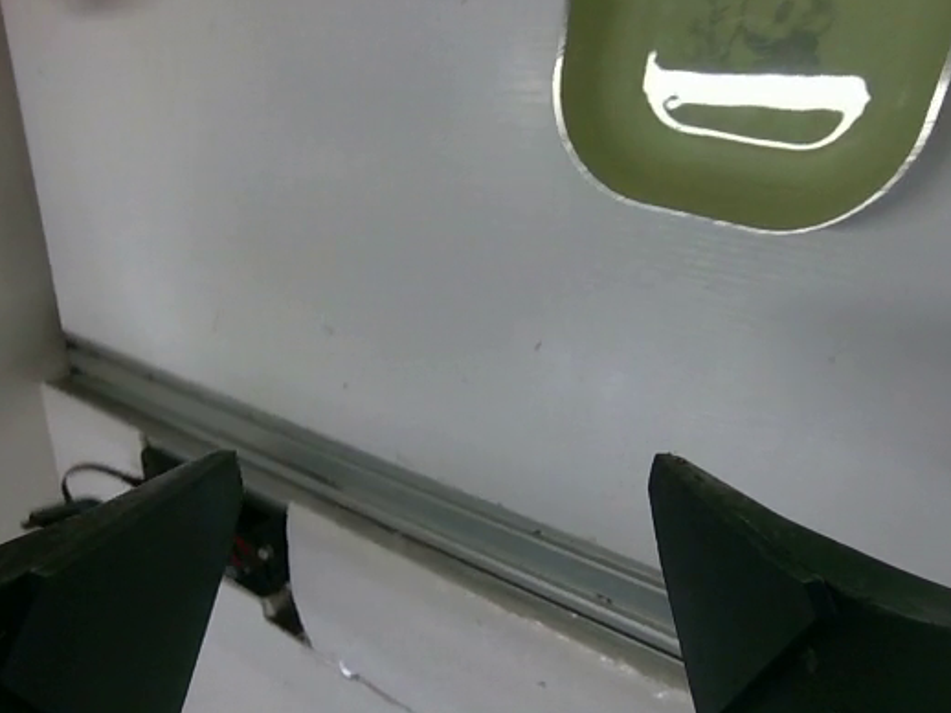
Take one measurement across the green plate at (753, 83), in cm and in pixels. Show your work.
Real size ≈ 14.2 cm
Edges: (559, 86), (946, 86)
Size in the image = 946 - 559 = 387 px
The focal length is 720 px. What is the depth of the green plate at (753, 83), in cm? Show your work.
Distance = focal length · real size / size in the image = 720 · 14.2 / 387 = 26.4 cm
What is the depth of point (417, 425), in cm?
46.3
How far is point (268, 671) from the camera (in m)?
0.68
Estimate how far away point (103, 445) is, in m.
0.73
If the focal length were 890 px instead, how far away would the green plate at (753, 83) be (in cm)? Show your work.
Distance = focal length · real size / size in the image = 890 · 14.2 / 387 = 32.7 cm
